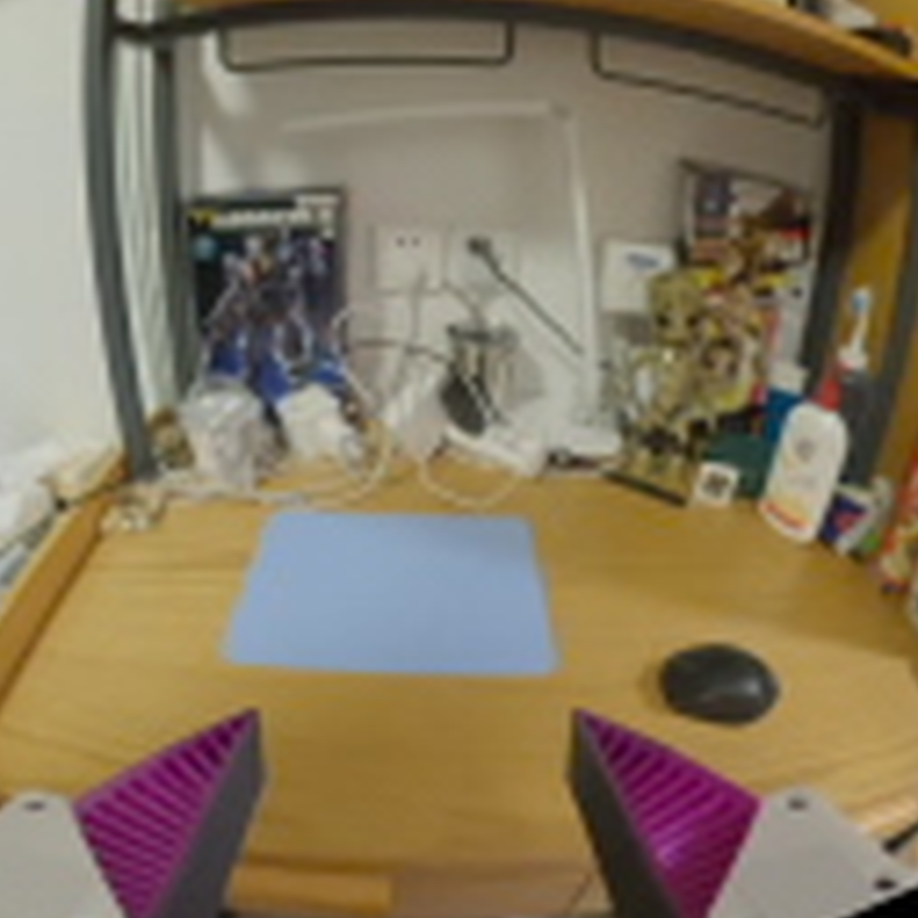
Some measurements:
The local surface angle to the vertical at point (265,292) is 0°.
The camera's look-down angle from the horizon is 29°.
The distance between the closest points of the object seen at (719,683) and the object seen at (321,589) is 8.7 centimeters.
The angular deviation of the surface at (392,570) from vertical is 90°.
